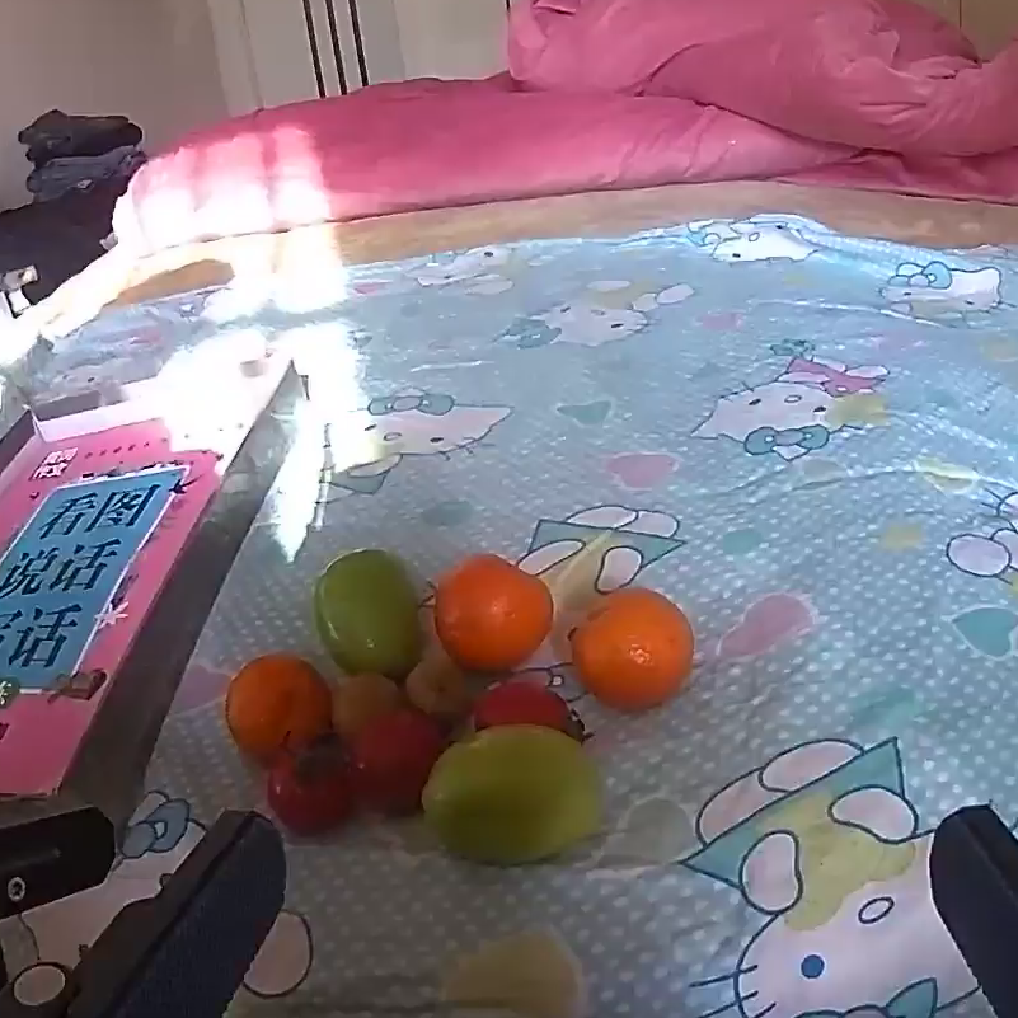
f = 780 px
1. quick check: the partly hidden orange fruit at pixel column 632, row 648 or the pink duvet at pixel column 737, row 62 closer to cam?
the partly hidden orange fruit
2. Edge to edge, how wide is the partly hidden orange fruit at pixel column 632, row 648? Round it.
4 cm
